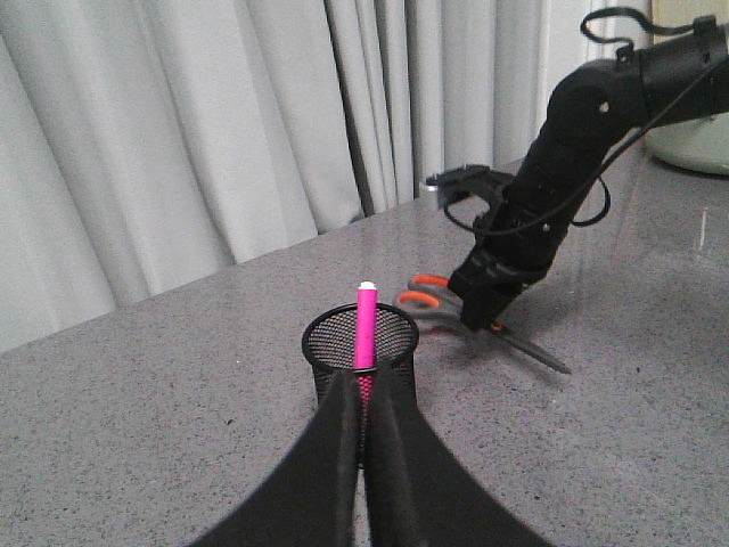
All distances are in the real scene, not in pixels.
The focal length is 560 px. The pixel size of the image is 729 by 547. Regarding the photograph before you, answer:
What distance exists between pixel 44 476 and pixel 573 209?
463mm

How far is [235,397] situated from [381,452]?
1.500 ft

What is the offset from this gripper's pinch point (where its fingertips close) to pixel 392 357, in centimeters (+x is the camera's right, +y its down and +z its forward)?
(2.1, 4.8, 31.0)

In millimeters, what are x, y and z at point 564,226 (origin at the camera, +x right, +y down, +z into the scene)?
(153, -19, 434)

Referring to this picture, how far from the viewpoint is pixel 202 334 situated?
1.996 ft

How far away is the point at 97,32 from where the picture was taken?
22.05 inches

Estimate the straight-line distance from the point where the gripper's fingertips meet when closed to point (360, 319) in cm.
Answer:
31.1

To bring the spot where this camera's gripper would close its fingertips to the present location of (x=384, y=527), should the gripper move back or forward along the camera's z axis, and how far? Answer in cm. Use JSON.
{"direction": "back", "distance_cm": 3.5}

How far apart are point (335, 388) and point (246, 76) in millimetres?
619

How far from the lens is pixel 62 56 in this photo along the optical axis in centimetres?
56.5

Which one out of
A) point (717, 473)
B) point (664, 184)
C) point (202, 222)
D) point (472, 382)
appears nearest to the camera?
point (717, 473)

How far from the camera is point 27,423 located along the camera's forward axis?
1.664 feet

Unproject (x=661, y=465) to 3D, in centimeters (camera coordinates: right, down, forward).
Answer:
(21.6, 15.7, 41.4)

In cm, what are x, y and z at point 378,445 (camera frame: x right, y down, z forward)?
(0.2, 3.1, 9.1)

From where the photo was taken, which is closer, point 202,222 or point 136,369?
point 136,369

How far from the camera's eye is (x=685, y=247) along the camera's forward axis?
0.690m

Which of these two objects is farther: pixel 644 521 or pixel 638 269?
pixel 638 269

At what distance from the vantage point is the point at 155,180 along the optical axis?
2.108 feet

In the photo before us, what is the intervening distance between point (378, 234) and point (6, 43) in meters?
0.476

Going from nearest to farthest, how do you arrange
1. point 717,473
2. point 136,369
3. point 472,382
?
point 717,473, point 472,382, point 136,369

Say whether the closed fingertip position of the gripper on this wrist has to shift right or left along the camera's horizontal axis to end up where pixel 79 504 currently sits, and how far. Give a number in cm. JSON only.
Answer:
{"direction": "left", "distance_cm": 21.4}

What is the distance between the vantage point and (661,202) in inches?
31.79

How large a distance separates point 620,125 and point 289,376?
353 mm

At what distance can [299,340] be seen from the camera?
585 millimetres

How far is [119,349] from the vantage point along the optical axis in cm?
59.6

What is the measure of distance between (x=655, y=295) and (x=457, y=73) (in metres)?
0.476

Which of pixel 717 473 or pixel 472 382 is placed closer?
pixel 717 473
